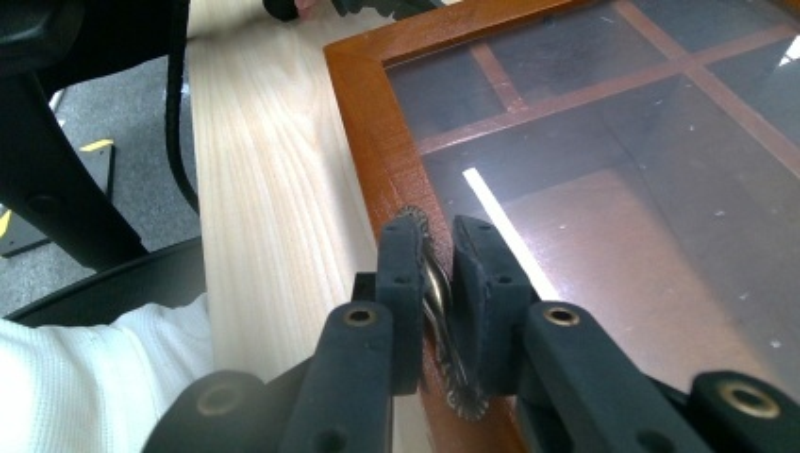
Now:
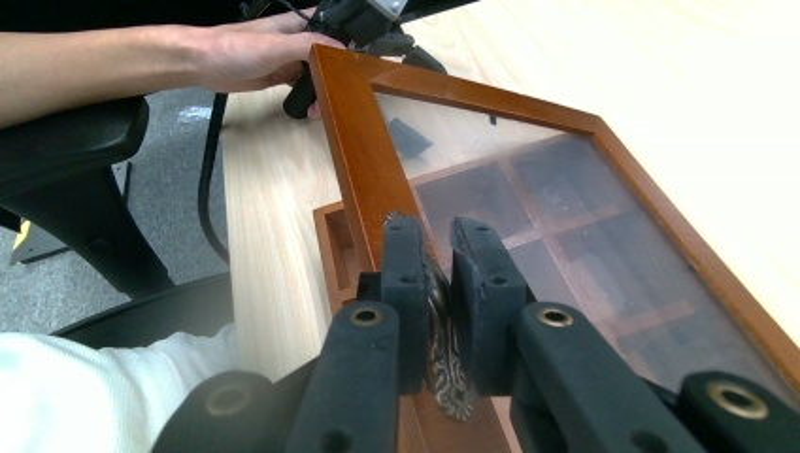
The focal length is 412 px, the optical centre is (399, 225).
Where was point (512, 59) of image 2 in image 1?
out of view
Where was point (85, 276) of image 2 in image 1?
[72, 268]
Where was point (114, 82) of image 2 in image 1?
out of view
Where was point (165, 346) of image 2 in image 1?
[130, 321]
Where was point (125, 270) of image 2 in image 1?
[84, 236]
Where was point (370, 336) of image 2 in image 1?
on the gripper
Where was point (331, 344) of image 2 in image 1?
on the gripper
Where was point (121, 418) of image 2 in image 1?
[53, 414]
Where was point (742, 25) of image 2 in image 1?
out of view
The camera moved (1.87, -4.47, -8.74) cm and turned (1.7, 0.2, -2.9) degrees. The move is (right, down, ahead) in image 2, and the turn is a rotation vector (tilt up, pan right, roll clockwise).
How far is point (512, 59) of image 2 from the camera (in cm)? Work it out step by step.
In image 1: out of view, so can't triangulate
Depth by eye ≈ 40.6 cm
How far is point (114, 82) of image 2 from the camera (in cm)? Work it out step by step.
In image 1: out of view, so can't triangulate
Depth by eye ≈ 31.8 cm
